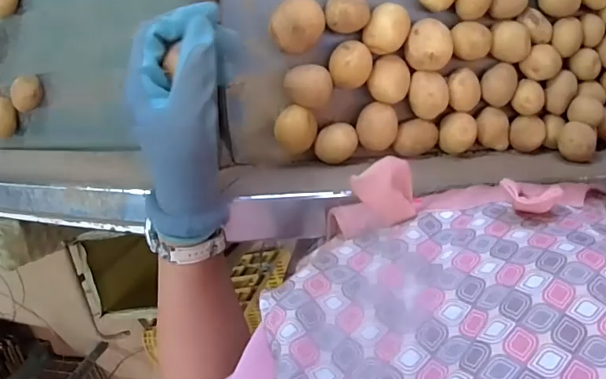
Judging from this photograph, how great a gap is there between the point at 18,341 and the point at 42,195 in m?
1.861

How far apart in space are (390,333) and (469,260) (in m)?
0.066

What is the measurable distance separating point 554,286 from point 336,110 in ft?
1.032

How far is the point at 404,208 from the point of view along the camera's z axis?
0.325 metres

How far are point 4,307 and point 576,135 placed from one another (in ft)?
7.920

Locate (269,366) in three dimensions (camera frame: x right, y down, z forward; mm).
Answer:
(-22, 98, 257)

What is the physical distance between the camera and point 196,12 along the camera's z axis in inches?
12.28

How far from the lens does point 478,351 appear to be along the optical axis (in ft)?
0.699

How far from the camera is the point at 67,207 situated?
1.480 feet

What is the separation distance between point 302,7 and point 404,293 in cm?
28.2

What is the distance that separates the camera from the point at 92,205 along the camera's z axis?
1.445 ft

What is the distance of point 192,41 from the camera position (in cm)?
30.5

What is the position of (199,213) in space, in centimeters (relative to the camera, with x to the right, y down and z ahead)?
(-7.5, 1.8, 34.1)

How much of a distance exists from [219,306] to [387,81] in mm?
257

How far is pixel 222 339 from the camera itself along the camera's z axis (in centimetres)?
36.0

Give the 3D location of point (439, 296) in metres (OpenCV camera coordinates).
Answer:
(0.074, 0.061, 0.256)

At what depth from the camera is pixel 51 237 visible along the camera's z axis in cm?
120.9

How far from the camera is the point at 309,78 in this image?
0.432 m
